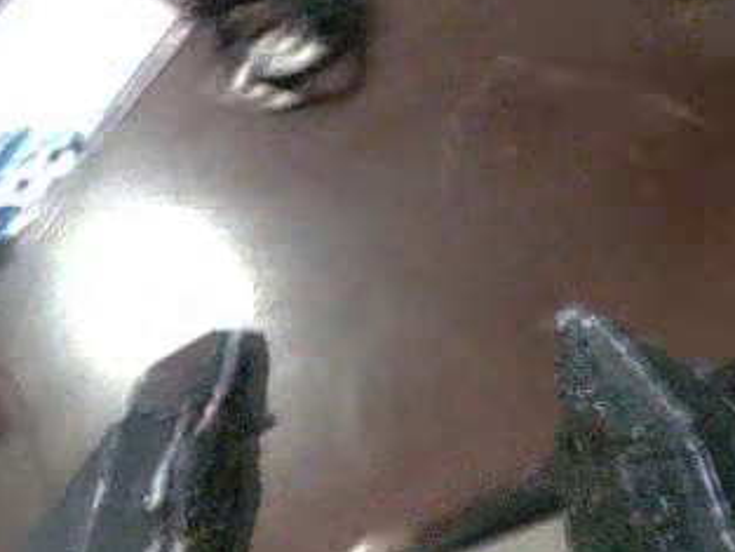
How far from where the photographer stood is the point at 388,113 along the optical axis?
0.747 ft

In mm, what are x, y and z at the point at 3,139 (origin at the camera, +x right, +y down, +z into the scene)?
(-97, -36, 249)

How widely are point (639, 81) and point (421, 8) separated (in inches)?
2.23

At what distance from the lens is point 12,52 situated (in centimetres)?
26.1

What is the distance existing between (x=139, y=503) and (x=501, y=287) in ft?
0.448

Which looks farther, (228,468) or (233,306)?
(233,306)

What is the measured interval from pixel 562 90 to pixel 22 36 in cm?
15.0

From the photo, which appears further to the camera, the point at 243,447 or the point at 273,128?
the point at 273,128

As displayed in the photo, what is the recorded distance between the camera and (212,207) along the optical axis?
9.03 inches

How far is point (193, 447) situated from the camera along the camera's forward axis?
8.4 cm

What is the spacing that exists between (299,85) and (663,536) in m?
0.180

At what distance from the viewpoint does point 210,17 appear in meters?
0.251

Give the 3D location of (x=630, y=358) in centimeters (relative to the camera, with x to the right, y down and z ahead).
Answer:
(2.5, 0.8, 9.3)

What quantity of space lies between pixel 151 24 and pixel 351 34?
0.187 ft

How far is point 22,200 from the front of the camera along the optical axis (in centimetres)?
24.1

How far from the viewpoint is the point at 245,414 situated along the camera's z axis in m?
0.098

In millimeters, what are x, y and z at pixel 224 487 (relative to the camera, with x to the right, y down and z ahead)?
(-13, 19, 88)

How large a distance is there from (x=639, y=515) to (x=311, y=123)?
16.7cm

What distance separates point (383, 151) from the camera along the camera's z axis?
22.4cm

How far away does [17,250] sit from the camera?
0.236m
